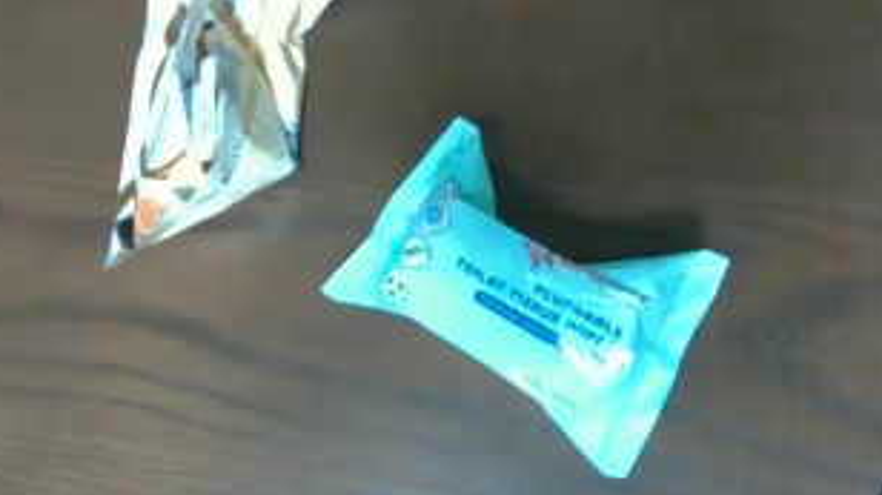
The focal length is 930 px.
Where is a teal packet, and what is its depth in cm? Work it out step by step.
Location: (571, 327)
Endpoints: (397, 193), (676, 373)
Size in the image = sqrt((676 - 397)^2 + (373 - 193)^2) = 332 px
Actual size ≈ 11.7 cm
Distance from the camera = focal length * actual size / size in the image = 930 * 11.7 / 332 = 32.8 cm
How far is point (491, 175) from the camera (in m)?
0.38
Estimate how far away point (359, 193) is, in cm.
39.4
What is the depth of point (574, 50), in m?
0.38
